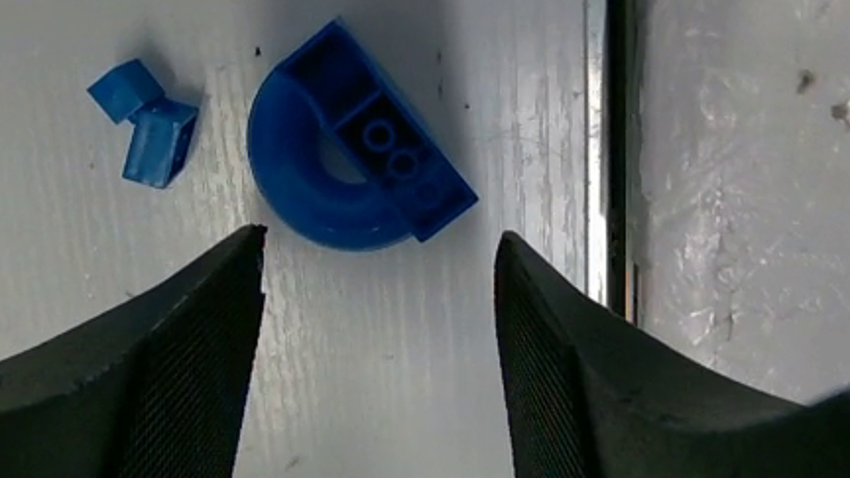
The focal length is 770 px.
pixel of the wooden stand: wooden stand not visible
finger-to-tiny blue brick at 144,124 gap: 5.6 centimetres
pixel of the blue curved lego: 351,166
